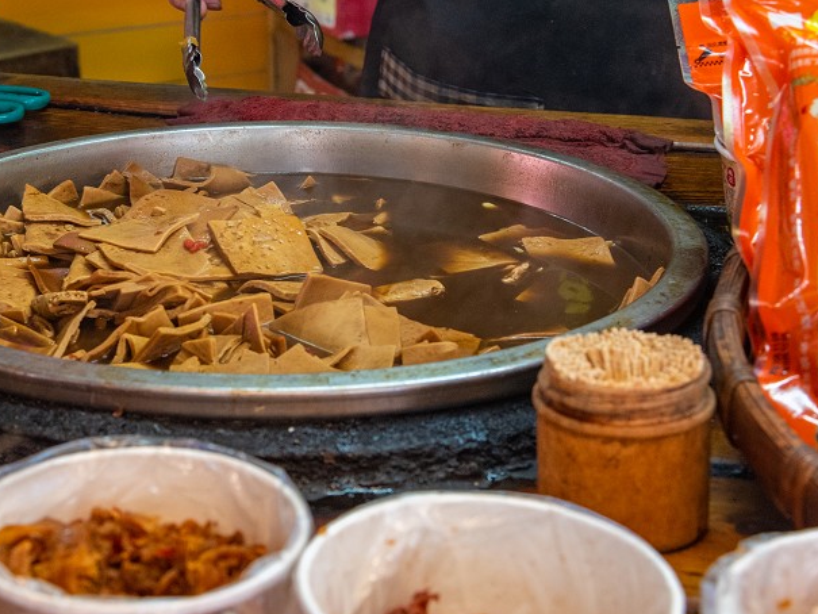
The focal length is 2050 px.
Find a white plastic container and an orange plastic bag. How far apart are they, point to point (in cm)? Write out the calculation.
White plastic container: pixel (487, 576), depth ≈ 96.7 cm
Orange plastic bag: pixel (810, 141), depth ≈ 105.8 cm
Difference across the image ≈ 27.4 cm
Depth difference = 105.8 - 96.7 = 9.1 cm
Straight-line distance = sqrt(difference across the image^2 + depth difference^2) = sqrt(27.4^2 + 9.1^2) = 28.9 cm
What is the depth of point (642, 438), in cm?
101.0
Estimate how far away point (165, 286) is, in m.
1.259
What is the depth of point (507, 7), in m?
1.850
